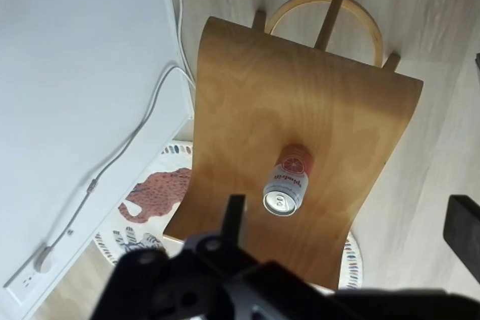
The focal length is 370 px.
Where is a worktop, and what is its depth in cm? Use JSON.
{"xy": [252, 95], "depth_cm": 62.4}
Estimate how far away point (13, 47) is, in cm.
65.6
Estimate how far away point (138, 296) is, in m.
0.092
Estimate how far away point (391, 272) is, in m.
1.707
